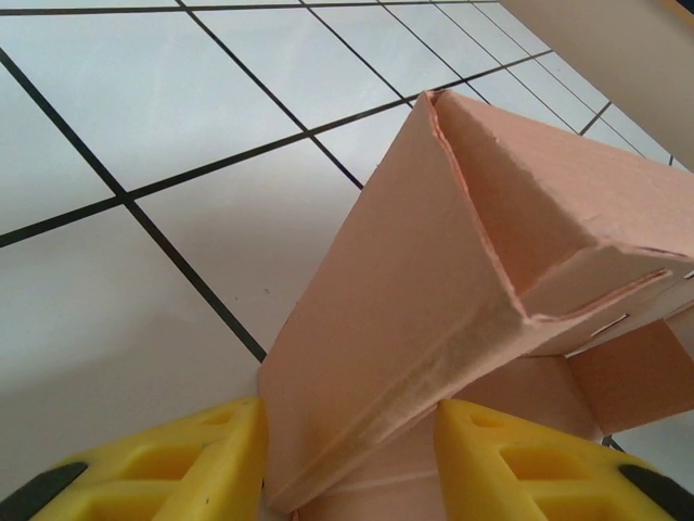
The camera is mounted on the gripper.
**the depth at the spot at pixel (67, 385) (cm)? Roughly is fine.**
11 centimetres

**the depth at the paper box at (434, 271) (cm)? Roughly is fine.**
6 centimetres

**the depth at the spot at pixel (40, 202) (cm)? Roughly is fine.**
13 centimetres

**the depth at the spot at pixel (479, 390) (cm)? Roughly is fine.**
17 centimetres

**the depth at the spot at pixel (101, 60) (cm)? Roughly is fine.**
18 centimetres

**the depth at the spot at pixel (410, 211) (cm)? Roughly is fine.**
7 centimetres

